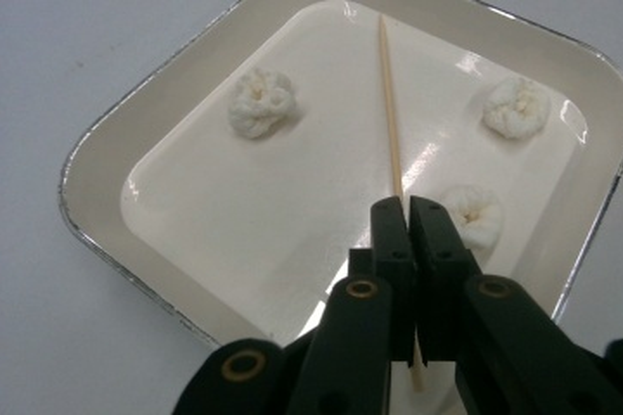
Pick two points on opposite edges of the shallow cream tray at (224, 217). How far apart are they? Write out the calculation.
Real size: about 17.0 cm
Edges: (63, 172), (620, 172)
Size in pixels = 620 - 63 = 557 px
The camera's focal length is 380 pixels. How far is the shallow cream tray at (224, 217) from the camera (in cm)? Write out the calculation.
Depth = focal length * real size / size in pixels = 380 * 17.0 / 557 = 11.6 cm
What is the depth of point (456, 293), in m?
0.074
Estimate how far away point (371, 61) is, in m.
0.156
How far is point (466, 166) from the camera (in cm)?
13.4
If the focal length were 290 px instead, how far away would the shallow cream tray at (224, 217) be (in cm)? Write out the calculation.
Depth = focal length * real size / size in pixels = 290 * 17.0 / 557 = 8.9 cm
